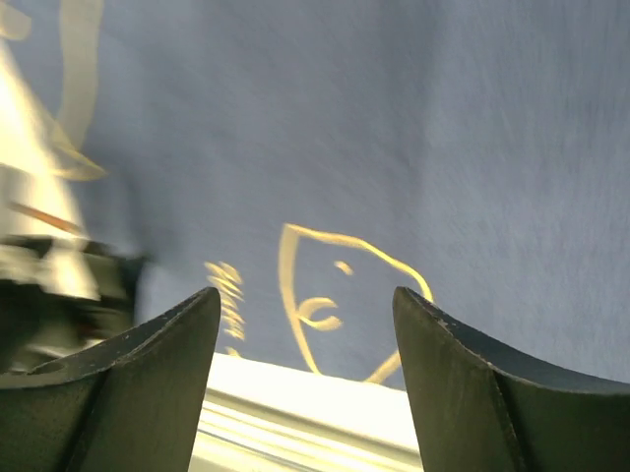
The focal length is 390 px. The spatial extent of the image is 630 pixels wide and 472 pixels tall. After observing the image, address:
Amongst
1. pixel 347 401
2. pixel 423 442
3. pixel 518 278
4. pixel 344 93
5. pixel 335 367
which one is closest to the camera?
pixel 423 442

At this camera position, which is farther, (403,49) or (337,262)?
(337,262)

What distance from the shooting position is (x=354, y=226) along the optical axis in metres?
0.259

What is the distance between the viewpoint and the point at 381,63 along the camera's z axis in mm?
203

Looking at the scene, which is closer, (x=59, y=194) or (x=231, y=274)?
(x=231, y=274)

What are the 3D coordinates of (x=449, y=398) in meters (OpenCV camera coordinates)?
(0.031, 0.037, 0.088)

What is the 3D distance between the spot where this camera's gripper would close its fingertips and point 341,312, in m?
0.161

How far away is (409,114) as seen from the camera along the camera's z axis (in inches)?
8.34

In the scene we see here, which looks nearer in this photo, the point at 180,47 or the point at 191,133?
the point at 180,47

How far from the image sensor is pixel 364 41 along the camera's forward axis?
7.90 inches

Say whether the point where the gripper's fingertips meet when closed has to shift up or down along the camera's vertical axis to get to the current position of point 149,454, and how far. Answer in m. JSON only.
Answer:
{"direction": "down", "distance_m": 0.027}

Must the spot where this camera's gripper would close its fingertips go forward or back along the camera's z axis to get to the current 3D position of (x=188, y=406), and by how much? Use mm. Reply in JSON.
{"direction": "back", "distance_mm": 40}

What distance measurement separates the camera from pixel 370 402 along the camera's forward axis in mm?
352

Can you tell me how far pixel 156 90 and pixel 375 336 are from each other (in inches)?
9.43

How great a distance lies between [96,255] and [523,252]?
265 millimetres

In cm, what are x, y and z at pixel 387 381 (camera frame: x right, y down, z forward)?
(6.2, 12.1, 32.8)

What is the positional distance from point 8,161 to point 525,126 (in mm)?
414

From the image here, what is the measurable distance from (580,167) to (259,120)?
0.182m

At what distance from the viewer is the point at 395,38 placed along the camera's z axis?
195 mm

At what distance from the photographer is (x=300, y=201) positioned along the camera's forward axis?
0.864ft

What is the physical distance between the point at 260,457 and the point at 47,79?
17.92 inches

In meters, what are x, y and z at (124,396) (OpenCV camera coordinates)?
(-0.036, 0.029, 0.071)

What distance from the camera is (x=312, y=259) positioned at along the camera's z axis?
286mm

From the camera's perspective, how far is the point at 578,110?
0.608 feet

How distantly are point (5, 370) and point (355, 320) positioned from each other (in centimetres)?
23.0

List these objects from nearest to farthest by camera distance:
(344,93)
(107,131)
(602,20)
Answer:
(602,20)
(344,93)
(107,131)

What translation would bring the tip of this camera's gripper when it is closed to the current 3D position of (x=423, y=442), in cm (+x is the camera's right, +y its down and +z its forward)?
(3.4, 3.7, -4.1)
